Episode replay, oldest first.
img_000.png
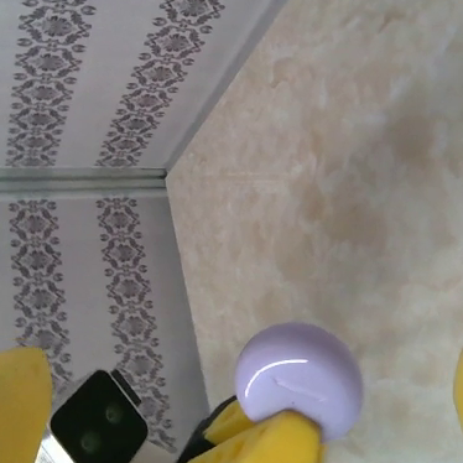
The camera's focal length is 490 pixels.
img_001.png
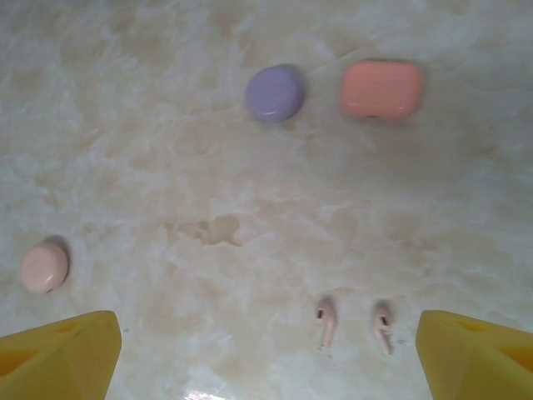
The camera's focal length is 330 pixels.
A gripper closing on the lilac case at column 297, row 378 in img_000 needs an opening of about 31 millimeters.
